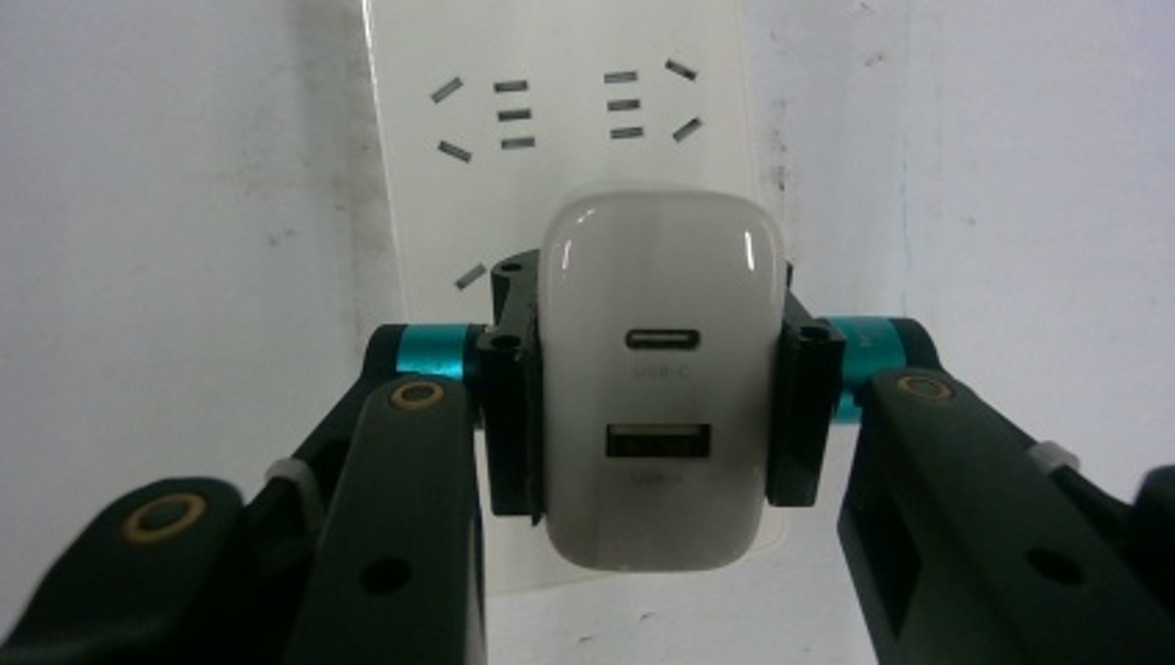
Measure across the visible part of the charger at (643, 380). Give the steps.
True size ≈ 3.2 cm
Opposite edges: (544, 380), (771, 380)
Size in pixels = 771 − 544 = 227 px
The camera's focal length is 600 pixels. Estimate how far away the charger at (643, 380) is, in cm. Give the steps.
Depth = focal length × true size / size in pixels = 600 × 3.2 / 227 = 8.5 cm
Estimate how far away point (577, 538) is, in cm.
9.2
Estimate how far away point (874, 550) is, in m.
0.07
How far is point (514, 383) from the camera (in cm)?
8.1
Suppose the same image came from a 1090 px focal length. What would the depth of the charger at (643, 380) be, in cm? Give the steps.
Depth = focal length × true size / size in pixels = 1090 × 3.2 / 227 = 15.4 cm
